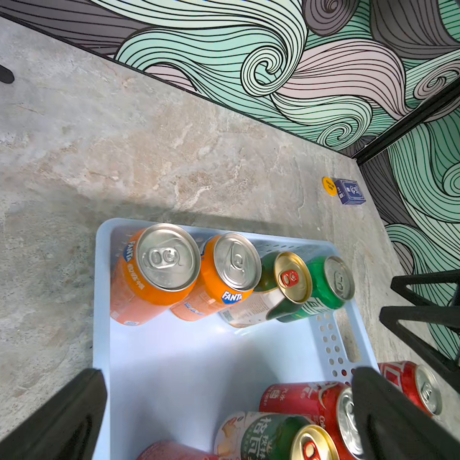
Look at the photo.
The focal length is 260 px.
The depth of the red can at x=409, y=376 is thirty-three centimetres.
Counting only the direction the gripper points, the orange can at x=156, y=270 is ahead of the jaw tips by ten centimetres.
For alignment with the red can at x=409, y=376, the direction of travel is right.
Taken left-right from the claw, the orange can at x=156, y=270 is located five centimetres left.
